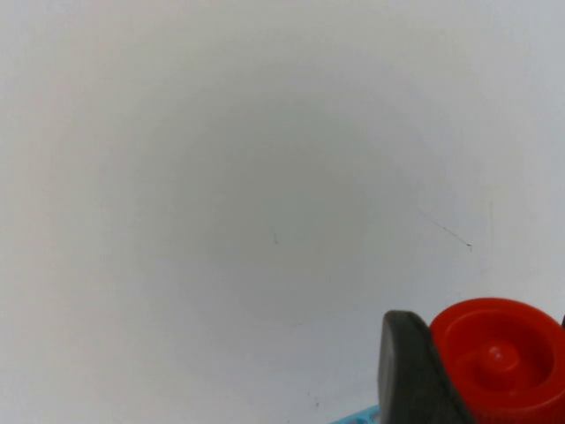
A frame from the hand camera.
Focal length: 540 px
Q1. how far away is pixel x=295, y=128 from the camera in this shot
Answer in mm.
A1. Somewhere near 654 millimetres.

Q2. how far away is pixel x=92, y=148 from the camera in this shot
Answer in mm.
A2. Somewhere near 587 millimetres.

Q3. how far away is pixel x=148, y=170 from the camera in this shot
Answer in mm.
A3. Somewhere near 608 millimetres.

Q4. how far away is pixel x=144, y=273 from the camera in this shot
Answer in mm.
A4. Somewhere near 618 millimetres.

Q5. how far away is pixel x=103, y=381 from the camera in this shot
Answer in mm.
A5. Somewhere near 619 millimetres.

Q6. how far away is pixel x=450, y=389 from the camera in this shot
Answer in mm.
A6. Somewhere near 82 millimetres.

